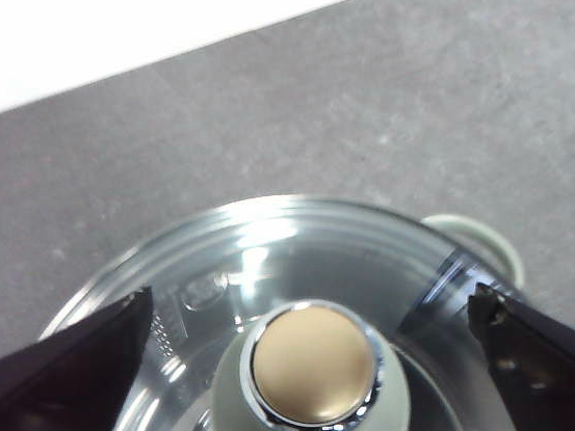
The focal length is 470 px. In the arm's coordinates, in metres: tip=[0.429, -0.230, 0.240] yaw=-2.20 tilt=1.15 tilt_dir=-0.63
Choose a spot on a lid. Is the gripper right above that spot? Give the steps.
Lid: pixel (249, 257)
Where the gripper would land: (312, 352)
Gap right in the picture ≈ -0.036 m
Gap up in the picture ≈ 0.092 m
Picture right, in the arm's axes = (cos(yaw), sin(yaw)) = (cos(-2.20), sin(-2.20)) = (-0.589, -0.808)
Picture up, in the arm's axes = (-sin(yaw), cos(yaw)) = (0.808, -0.589)
Move = gap right × picture right + gap up × picture up = -0.036 × (-0.589, -0.808) + 0.092 × (0.808, -0.589) = (0.096, -0.025) m
Goal = tip + move = (0.429, -0.230) + (0.096, -0.025) = (0.525, -0.255) m
Length of the move = √(0.096² + (-0.025)²) = 0.099 m
Lined up (within 0.02 m)? 0.099 ≥ 0.02, so no
